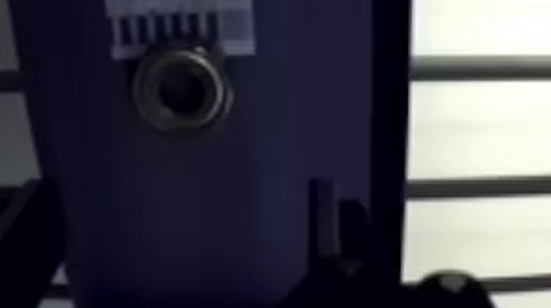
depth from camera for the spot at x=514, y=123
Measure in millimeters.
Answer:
about 260 millimeters
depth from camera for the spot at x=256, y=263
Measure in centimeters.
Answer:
about 28.6 centimeters
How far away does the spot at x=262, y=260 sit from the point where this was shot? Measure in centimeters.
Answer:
about 28.5 centimeters
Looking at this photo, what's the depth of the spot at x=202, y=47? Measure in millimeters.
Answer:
about 236 millimeters
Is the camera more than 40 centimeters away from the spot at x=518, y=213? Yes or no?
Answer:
no
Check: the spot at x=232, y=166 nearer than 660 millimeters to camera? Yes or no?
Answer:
yes
